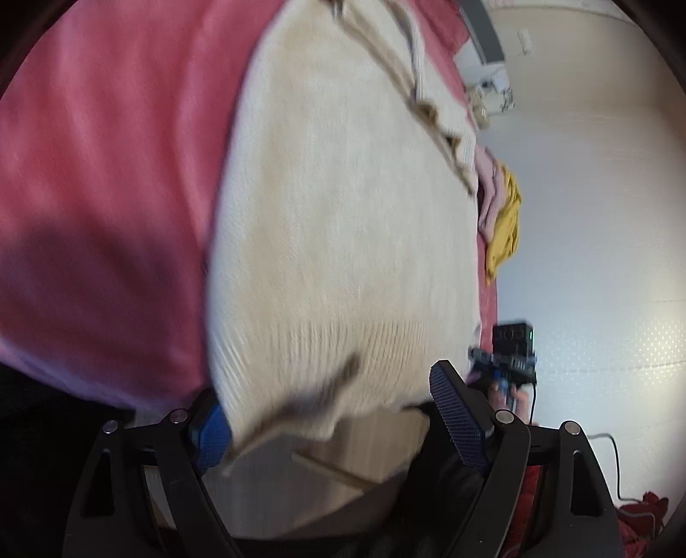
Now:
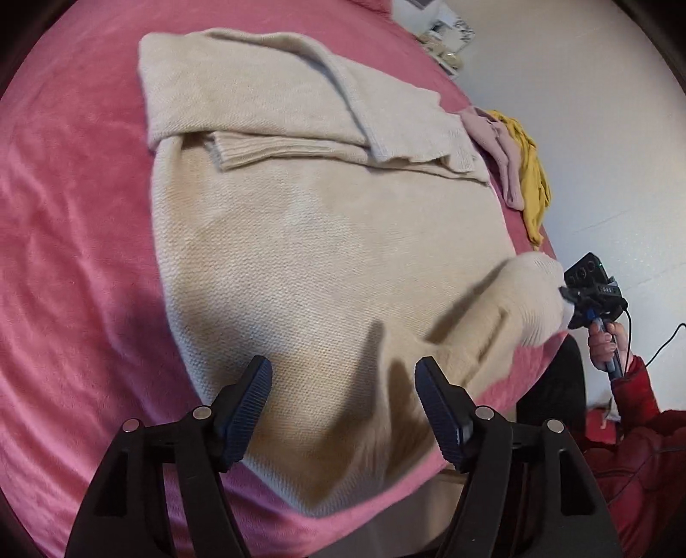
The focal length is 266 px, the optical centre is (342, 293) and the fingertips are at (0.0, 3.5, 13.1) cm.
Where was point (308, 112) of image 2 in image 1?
[393, 37]
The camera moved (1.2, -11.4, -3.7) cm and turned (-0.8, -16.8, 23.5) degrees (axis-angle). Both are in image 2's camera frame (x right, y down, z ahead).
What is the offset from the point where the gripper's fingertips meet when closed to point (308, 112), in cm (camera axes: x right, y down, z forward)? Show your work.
Match in image 1: (393, 37)
Lens distortion: too large to triangulate
Depth by eye ≈ 16.9 cm
Right of the camera ≈ -2.7 cm
Down from the camera ≈ -14.0 cm
Offset = (right, down, depth) - fingertips = (-2.7, -14.0, 16.9) - (0.0, 3.5, 13.1) = (-2.7, -17.5, 3.8) cm
If I closed now, would that point be between the fingertips? no
